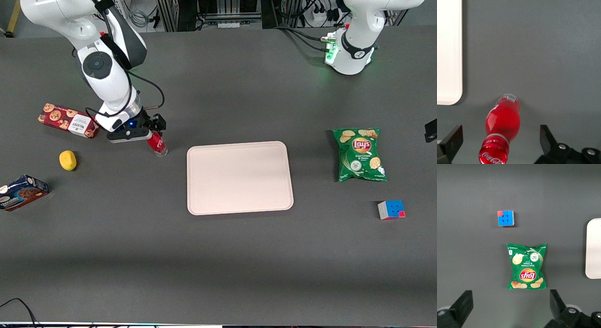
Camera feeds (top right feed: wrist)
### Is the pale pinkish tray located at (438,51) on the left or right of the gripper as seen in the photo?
Left

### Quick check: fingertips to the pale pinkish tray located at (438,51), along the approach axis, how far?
15.5cm

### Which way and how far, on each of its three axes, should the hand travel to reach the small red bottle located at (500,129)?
0.0cm right, 0.8cm down, 1.0cm forward

